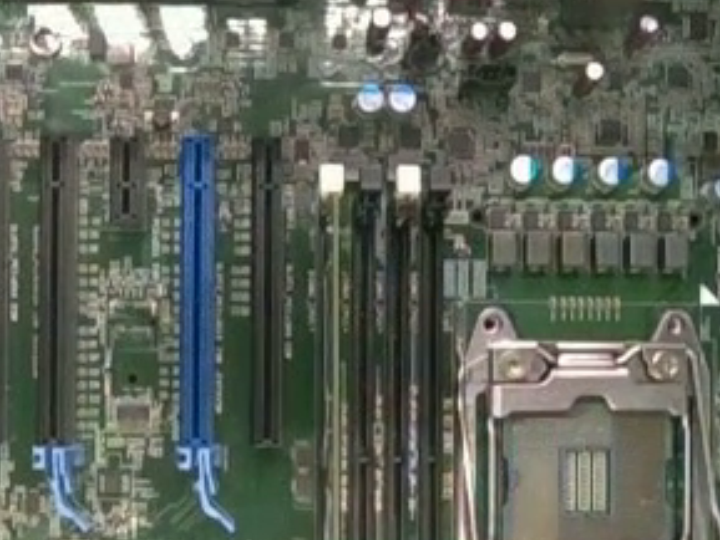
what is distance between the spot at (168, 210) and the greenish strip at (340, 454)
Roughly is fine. 9 cm
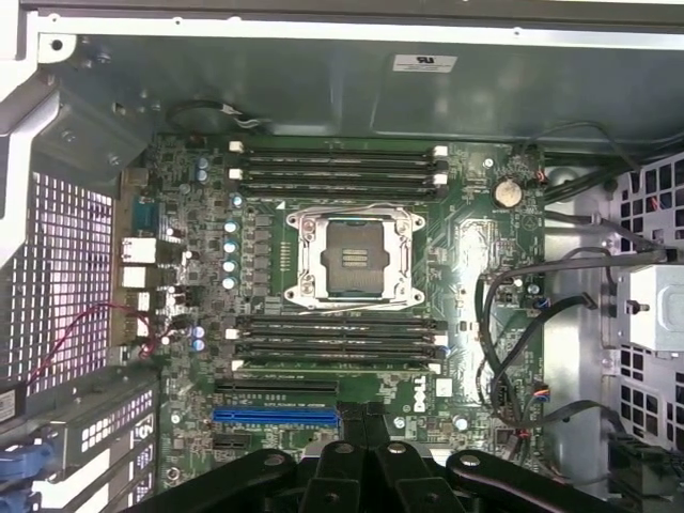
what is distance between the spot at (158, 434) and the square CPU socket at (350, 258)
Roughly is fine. 19 cm
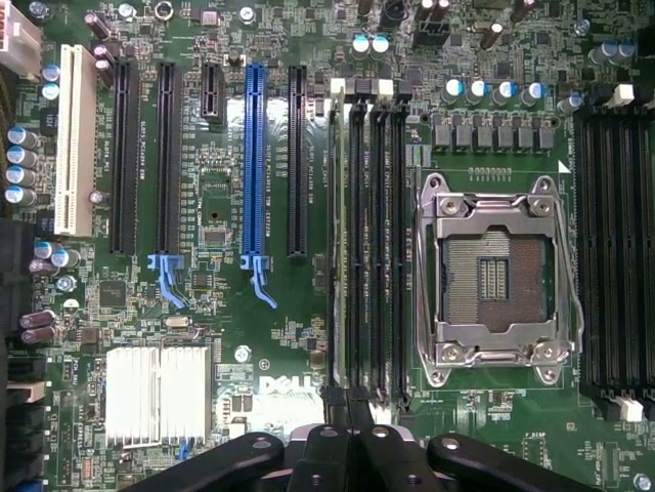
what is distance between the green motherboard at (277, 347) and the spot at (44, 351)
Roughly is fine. 11 cm
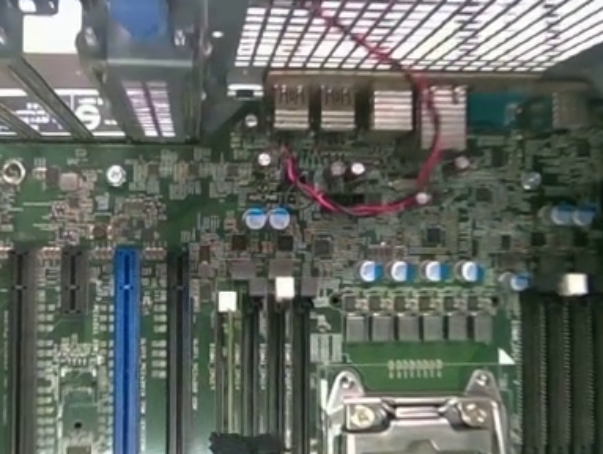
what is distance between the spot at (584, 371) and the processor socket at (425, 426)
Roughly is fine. 7 cm
